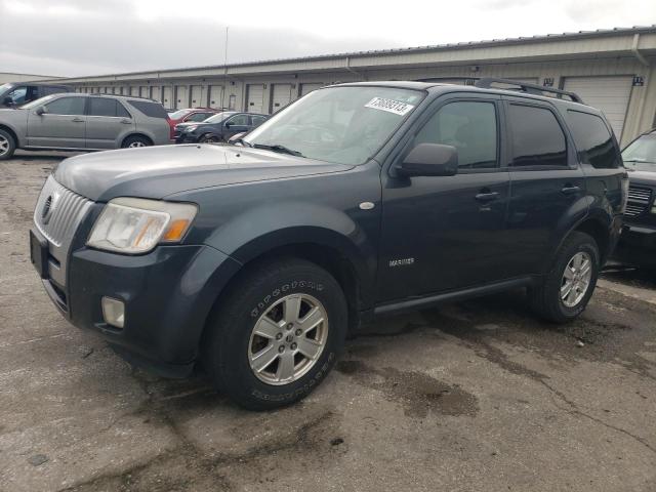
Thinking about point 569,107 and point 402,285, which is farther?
point 569,107

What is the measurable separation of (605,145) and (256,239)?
363cm

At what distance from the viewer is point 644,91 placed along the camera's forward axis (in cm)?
1370

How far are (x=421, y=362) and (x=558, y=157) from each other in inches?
77.6

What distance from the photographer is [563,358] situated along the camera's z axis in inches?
152

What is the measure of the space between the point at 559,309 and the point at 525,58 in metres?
13.3

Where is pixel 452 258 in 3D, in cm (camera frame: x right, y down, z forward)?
(80, 8, 348)

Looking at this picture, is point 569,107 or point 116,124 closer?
point 569,107

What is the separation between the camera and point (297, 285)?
2740 mm

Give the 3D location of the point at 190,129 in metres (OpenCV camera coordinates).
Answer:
(-4.29, -3.62, 16.75)

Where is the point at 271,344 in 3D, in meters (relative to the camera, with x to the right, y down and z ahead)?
(-0.29, 0.51, 2.76)

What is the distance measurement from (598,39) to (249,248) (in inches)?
565

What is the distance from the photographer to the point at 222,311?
2.56m

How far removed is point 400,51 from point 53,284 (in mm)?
18550

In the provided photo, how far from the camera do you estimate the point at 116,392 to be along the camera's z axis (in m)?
2.90

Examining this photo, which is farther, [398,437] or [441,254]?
[441,254]

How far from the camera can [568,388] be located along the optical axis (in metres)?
3.38

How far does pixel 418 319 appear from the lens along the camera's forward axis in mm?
4367

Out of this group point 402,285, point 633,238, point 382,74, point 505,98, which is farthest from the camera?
point 382,74

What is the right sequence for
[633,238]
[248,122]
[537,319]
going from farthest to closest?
[248,122] > [633,238] > [537,319]

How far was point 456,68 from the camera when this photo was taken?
18422 millimetres

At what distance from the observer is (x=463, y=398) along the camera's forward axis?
3.13 metres

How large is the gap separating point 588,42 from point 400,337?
1309 centimetres
